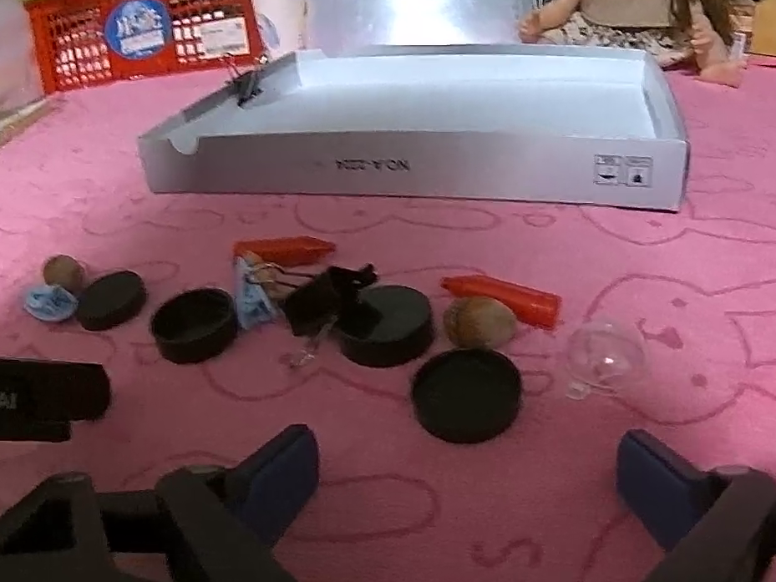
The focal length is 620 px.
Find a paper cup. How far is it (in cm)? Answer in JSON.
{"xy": [277, 2], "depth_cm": 56.0}
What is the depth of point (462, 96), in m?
0.453
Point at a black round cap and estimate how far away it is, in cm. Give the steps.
Position in the image: (468, 394)
Opposite edges: (412, 396), (520, 396)
Apparent size = 520 - 412 = 108 px
Real size ≈ 3.3 cm
Depth = focal length · real size / apparent size = 620 · 3.3 / 108 = 18.9 cm
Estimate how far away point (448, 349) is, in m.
0.211
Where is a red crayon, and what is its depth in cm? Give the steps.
Position in the image: (537, 307)
Opposite edges: (442, 283), (558, 313)
Apparent size = √((558 - 442)² + (313 - 283)²) = 120 px
Real size ≈ 4.5 cm
Depth = focal length · real size / apparent size = 620 · 4.5 / 120 = 23.2 cm
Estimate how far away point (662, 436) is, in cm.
17.6
